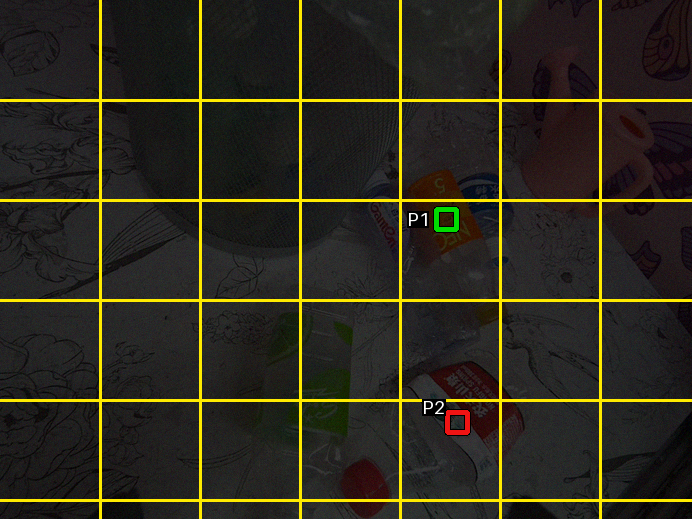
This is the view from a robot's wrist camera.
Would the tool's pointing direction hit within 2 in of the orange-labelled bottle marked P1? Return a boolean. False
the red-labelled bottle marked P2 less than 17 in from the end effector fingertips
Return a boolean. True
